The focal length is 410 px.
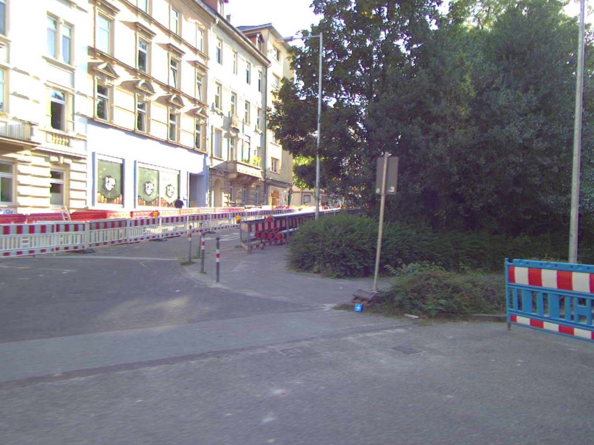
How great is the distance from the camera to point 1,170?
1707cm

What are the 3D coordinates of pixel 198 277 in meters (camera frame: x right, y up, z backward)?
(-2.33, -1.25, -9.61)

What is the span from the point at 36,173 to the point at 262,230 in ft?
36.7

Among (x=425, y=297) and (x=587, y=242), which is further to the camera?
(x=587, y=242)

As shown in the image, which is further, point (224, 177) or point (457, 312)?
point (224, 177)

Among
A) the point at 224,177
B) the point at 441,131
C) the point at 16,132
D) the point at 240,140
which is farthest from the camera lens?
the point at 240,140

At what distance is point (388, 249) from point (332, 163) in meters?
4.55

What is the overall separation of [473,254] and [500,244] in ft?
4.72

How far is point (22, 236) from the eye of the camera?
45.4ft

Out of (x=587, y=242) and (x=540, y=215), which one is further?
(x=540, y=215)

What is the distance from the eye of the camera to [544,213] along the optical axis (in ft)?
57.1

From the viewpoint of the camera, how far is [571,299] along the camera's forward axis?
30.1 ft

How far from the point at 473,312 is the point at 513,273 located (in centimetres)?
108

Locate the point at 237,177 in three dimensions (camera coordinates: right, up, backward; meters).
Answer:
(-5.45, 3.90, -37.20)

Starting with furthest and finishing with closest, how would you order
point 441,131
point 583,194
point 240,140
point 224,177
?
point 240,140 → point 224,177 → point 583,194 → point 441,131

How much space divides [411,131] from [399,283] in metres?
5.66

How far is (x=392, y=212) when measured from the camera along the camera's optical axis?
13.2m

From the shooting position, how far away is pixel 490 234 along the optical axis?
1524cm

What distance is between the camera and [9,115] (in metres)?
17.1

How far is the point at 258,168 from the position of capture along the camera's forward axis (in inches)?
1649

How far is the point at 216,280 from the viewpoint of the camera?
9.45 m

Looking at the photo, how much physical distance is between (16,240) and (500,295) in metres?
12.6

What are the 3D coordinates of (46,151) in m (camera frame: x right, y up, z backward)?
(-12.07, 3.29, -19.05)
